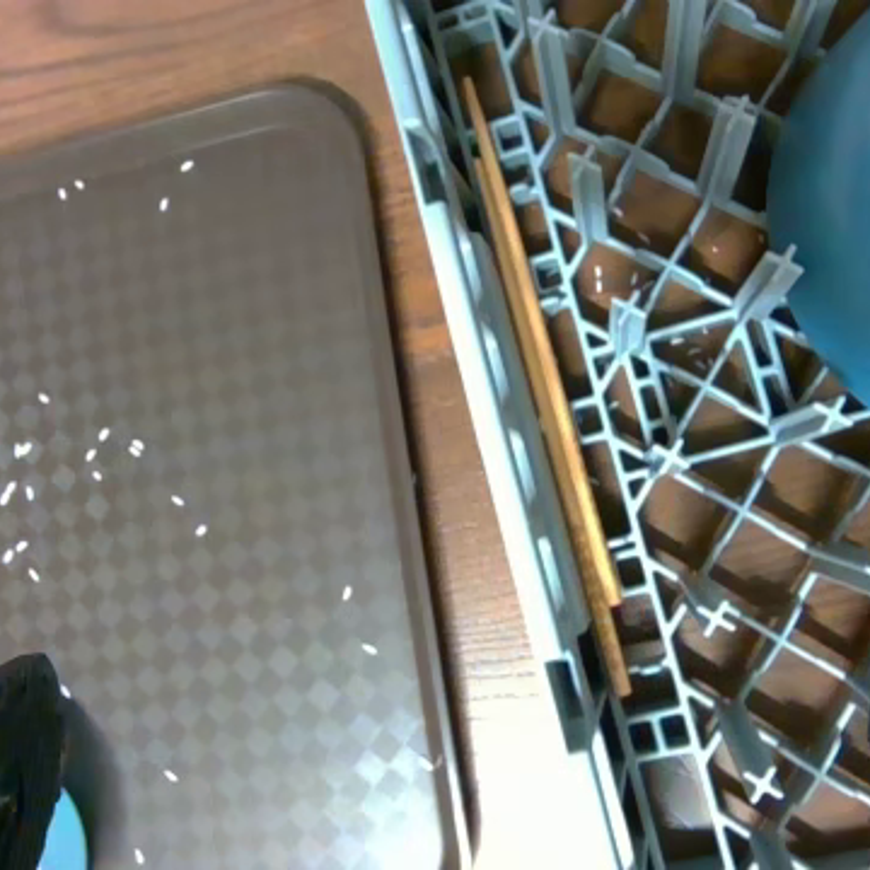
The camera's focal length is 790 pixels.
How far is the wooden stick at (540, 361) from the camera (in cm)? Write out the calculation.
Actual size ≈ 27.4 cm
Edge pixels: (465, 81), (629, 693)
Size in pixels = √((629 - 465)² + (693 - 81)²) = 634 px
Distance = focal length · actual size / size in pixels = 790 · 27.4 / 634 = 34.1 cm
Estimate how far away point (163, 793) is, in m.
0.375
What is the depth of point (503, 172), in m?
0.359
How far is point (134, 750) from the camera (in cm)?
38.0
